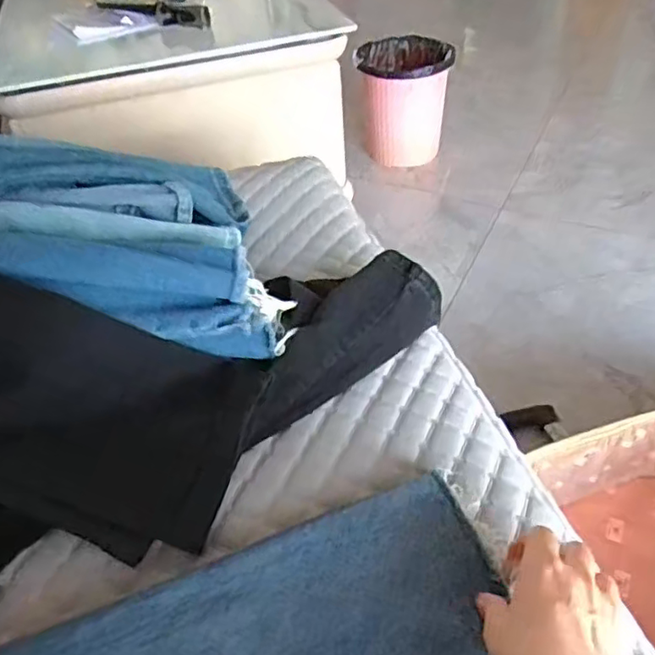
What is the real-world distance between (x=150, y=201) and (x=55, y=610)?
38.1cm

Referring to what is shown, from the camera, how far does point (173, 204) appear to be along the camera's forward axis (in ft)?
2.109

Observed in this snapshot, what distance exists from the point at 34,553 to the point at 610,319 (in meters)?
1.109

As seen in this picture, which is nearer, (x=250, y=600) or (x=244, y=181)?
(x=250, y=600)

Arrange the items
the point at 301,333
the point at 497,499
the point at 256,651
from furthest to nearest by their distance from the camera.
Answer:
1. the point at 301,333
2. the point at 497,499
3. the point at 256,651

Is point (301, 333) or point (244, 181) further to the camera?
point (244, 181)

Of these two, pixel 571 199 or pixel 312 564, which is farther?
pixel 571 199

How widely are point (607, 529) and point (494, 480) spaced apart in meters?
0.463

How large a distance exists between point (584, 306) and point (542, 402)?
0.287 meters

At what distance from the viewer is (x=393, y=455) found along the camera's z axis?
0.534m

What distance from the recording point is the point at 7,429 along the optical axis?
1.638 ft

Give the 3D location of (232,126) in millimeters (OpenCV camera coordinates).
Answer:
(-180, -381, 1177)

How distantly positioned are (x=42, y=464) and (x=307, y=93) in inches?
36.58

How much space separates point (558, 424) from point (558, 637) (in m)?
0.775

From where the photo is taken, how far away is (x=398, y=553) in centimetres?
45.8

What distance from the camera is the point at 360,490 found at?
0.516 m

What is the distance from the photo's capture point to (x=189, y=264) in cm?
56.8

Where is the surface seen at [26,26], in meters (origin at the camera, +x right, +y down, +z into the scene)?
(-0.739, -0.739, 1.526)

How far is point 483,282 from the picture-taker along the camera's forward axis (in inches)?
53.27

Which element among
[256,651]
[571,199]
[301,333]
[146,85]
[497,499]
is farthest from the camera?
[571,199]

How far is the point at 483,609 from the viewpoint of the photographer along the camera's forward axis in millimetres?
411

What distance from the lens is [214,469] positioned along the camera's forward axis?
513mm

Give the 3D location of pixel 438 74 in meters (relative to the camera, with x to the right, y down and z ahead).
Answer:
(0.279, -0.635, 1.557)
